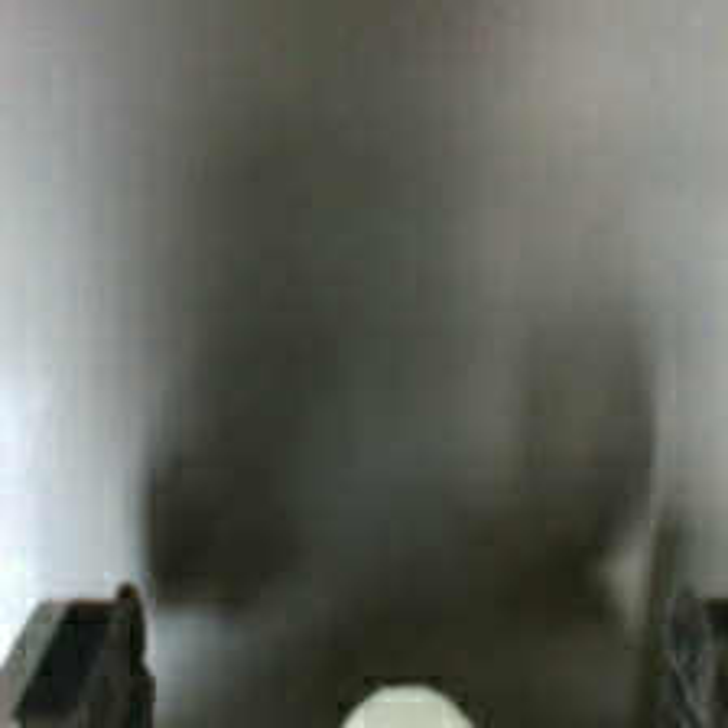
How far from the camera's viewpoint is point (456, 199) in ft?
0.26

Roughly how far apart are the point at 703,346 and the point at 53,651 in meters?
0.10

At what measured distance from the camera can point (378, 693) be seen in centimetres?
8.7

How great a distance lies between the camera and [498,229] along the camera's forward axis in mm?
81

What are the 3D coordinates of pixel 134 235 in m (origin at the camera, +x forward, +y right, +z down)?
(0.079, -0.036, -0.011)

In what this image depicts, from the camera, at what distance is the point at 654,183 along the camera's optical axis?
0.265 feet

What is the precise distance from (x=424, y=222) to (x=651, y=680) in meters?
0.07

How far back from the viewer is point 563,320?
3.30 inches

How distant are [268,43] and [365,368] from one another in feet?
0.10

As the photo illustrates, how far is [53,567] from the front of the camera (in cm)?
8.7

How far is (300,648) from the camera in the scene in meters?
0.09

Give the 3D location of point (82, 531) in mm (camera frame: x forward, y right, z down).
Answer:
(87, -48, 16)

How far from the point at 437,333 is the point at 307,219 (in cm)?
2.3

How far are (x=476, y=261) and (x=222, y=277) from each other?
4.0 cm

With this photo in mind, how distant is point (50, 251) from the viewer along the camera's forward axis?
7.8 cm

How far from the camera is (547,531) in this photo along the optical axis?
9.1 centimetres

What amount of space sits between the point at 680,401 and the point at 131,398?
91 mm

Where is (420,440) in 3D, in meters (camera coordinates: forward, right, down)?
(0.087, 0.009, 0.008)
